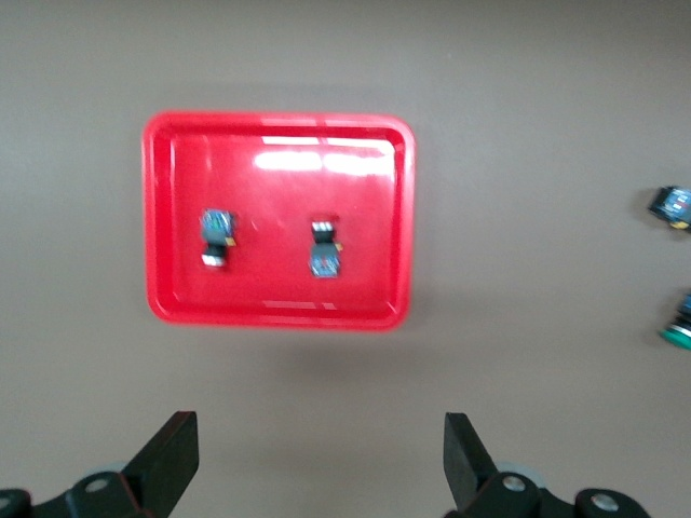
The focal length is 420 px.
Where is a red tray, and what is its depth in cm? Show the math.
Location: (286, 172)
Endpoints: (145, 219), (412, 222)
Apparent size = sqrt((412 - 145)^2 + (222 - 219)^2) = 267 px
Actual size ≈ 33.0 cm
Depth = focal length * actual size / apparent size = 420 * 33.0 / 267 = 51.9 cm
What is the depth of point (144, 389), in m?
0.58
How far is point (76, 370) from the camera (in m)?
0.58
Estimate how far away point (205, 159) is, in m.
0.54
